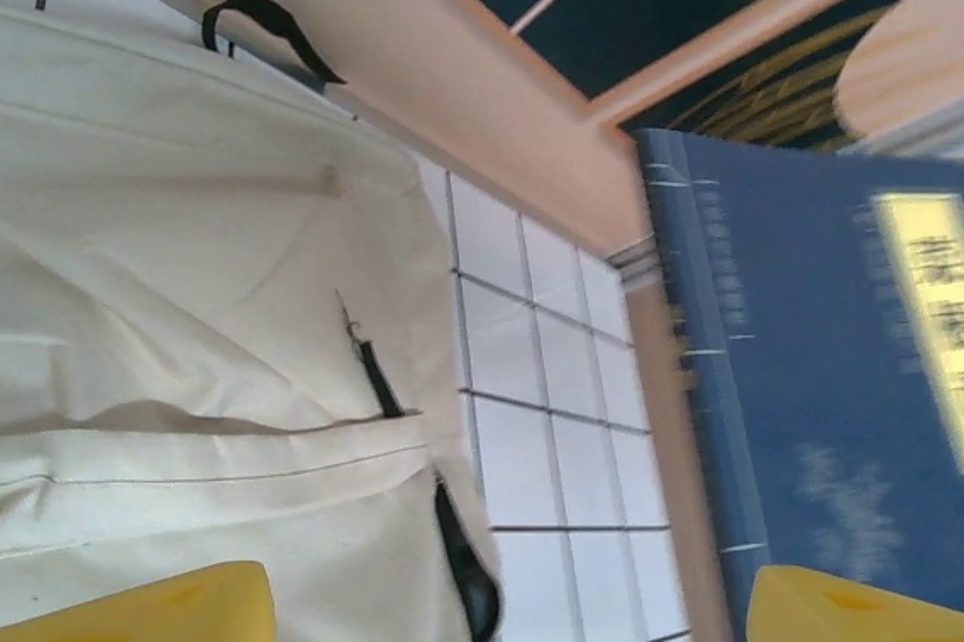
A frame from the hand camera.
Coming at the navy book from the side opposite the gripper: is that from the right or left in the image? Right.
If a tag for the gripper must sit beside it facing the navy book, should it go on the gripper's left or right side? Right.
